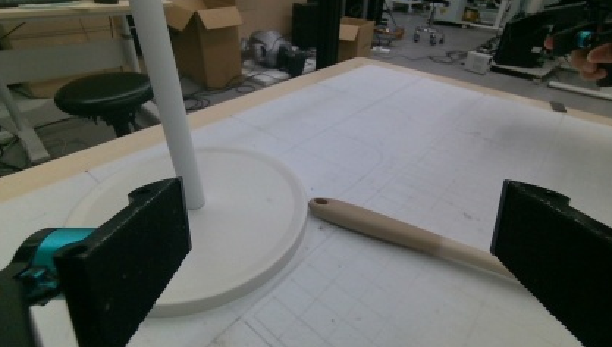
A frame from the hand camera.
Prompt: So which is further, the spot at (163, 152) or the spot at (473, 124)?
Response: the spot at (473, 124)

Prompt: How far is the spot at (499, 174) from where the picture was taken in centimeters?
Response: 37.6cm

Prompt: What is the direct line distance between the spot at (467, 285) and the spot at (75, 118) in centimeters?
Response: 218.1cm

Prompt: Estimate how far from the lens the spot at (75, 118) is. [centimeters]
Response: 182.5cm

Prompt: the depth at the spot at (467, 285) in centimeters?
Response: 24.5cm

